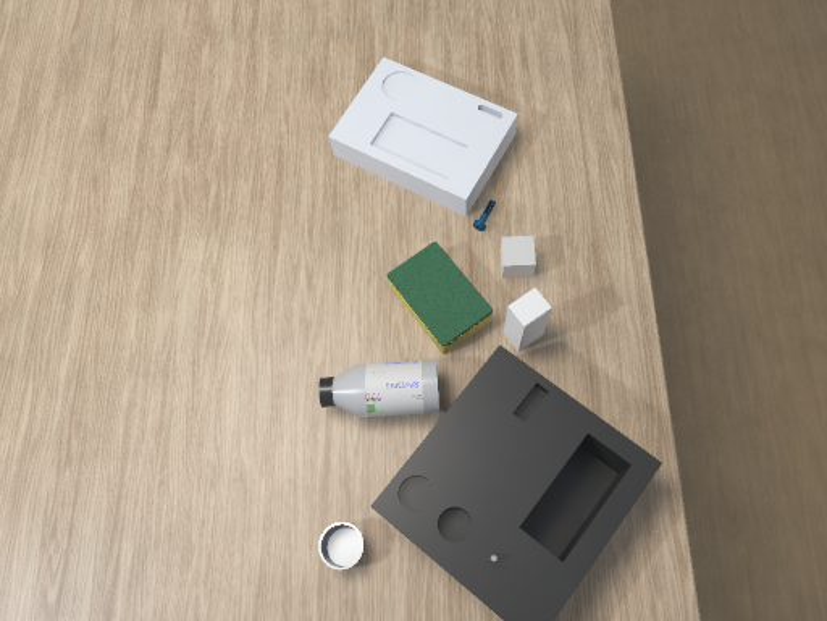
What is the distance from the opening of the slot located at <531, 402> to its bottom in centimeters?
approx. 1 cm

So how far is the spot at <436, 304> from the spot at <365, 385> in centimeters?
approx. 12 cm

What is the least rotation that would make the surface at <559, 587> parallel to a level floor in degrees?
approx. 0°

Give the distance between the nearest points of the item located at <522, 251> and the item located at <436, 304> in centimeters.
approx. 4 cm

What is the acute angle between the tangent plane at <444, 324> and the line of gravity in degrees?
approx. 90°

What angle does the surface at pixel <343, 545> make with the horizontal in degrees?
approx. 0°

